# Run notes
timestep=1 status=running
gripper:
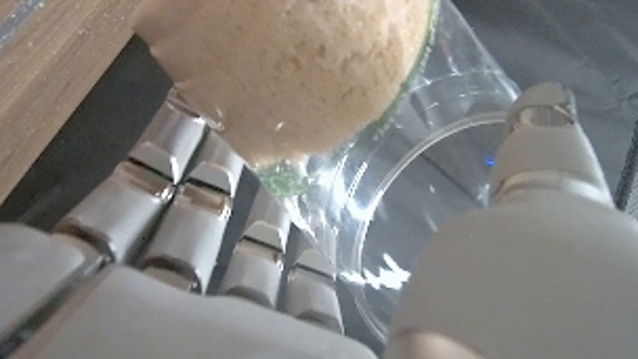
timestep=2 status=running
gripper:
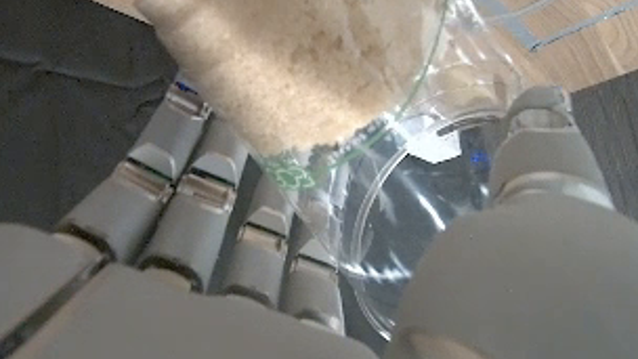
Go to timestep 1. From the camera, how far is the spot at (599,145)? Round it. ~36 inches
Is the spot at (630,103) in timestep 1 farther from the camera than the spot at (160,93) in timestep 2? yes
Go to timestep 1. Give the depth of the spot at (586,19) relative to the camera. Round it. ~38 inches
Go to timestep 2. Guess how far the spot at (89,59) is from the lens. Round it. ~18 inches
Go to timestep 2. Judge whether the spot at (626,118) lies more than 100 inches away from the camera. no
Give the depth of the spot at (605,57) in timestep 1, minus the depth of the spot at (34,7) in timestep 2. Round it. 21 inches
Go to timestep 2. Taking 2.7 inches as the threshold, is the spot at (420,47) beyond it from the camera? yes
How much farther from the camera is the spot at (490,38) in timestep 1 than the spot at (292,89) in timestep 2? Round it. 29 inches
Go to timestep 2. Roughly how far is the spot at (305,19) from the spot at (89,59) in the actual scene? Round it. ~17 inches
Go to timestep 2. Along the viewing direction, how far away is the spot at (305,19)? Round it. ~4 inches
